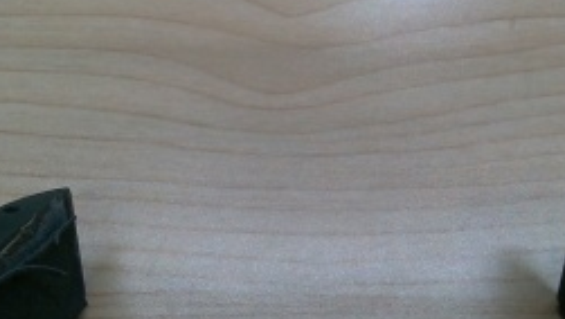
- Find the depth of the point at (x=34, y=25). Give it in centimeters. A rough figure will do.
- 17 centimeters or so.
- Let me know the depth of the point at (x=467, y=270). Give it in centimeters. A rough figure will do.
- 13 centimeters.
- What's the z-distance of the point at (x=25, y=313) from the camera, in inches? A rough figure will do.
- Approximately 3 inches.
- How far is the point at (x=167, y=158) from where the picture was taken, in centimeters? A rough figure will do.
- 15 centimeters, roughly.
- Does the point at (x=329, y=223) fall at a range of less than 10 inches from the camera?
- yes
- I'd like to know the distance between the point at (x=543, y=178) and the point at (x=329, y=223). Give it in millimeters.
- The distance is about 65 millimeters.
